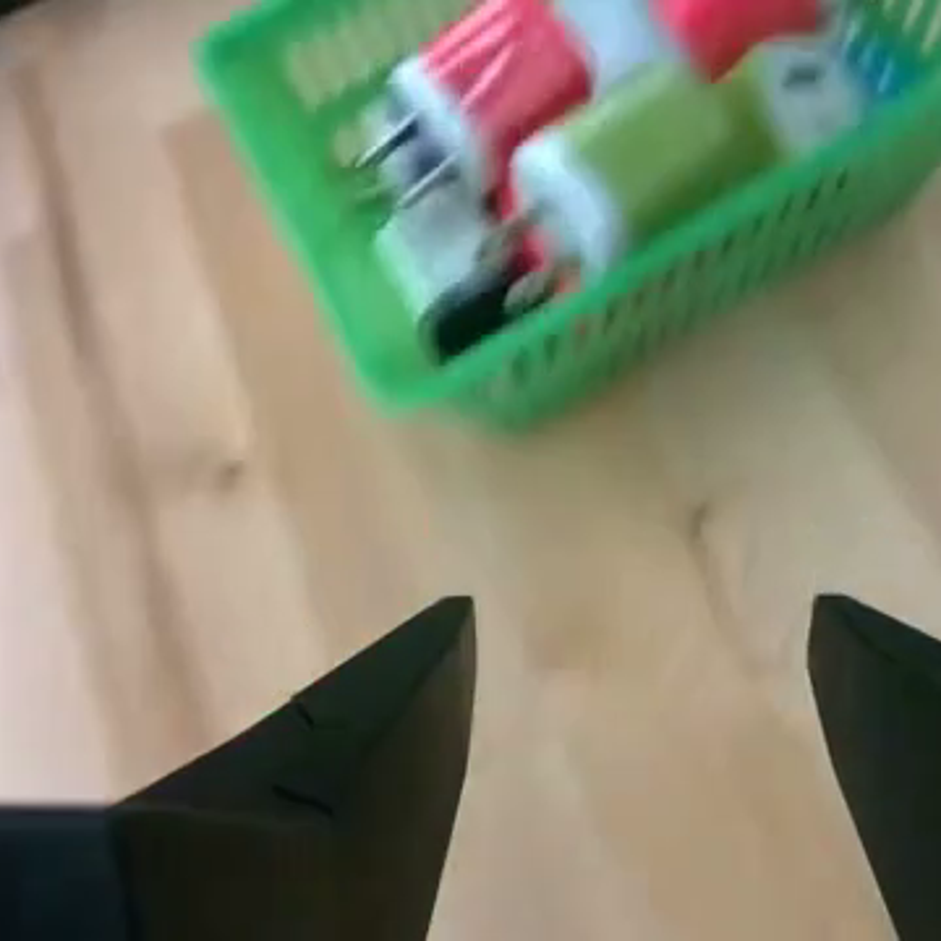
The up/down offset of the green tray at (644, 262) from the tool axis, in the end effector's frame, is 4.0cm up.
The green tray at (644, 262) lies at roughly 14.6cm from the camera.
